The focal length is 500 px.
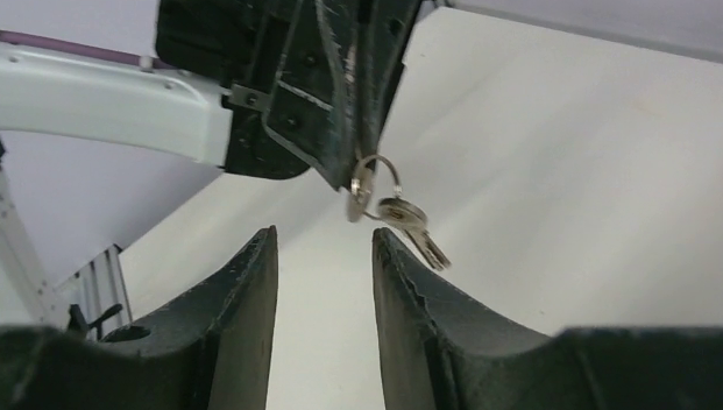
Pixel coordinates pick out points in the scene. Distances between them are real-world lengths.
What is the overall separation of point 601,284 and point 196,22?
378 millimetres

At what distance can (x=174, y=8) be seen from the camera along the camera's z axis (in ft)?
0.93

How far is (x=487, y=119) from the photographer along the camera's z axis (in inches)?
25.26

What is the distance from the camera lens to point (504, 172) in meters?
0.57

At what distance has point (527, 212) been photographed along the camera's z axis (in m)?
0.52

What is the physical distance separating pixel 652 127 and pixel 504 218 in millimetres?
176

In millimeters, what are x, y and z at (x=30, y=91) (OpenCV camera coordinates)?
(-206, -71, 297)

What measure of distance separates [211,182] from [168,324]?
828 millimetres

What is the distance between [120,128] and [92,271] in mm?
569

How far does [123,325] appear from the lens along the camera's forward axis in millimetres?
663

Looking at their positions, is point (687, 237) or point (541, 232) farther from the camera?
point (541, 232)

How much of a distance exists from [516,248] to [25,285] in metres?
0.45

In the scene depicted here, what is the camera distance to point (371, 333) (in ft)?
1.64

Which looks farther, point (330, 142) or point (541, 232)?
point (541, 232)

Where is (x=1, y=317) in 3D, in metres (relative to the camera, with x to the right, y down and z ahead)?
(-0.317, 0.099, 0.426)

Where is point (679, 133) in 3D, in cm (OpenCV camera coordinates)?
(31.1, -7.1, 50.7)

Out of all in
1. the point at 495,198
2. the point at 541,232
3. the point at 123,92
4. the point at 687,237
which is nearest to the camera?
the point at 123,92

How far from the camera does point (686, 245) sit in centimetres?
43.2

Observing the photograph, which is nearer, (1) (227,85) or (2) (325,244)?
(1) (227,85)

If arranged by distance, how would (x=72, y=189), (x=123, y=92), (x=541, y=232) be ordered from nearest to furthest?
(x=123, y=92), (x=541, y=232), (x=72, y=189)

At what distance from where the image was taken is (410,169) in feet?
2.09

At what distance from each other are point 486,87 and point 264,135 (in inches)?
17.18

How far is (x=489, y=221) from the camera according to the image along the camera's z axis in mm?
531
